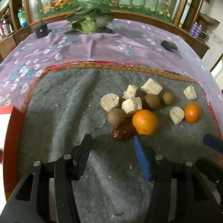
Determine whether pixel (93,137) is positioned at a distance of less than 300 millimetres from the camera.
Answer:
yes
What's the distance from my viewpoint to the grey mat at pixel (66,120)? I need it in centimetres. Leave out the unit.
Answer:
13.0
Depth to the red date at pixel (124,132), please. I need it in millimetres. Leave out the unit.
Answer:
120
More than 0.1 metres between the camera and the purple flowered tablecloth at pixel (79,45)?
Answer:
yes
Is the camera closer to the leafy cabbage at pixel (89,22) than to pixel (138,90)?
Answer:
no
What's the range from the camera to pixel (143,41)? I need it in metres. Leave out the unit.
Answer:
0.280
